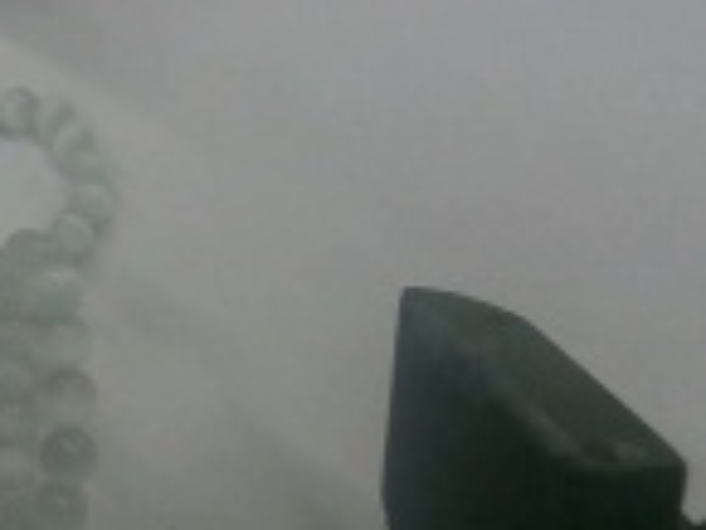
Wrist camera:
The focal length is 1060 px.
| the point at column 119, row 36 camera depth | 161 millimetres |
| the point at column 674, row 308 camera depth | 144 millimetres |
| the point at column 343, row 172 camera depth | 150 millimetres |
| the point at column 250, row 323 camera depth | 135 millimetres |
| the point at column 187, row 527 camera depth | 118 millimetres |
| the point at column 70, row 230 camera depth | 137 millimetres |
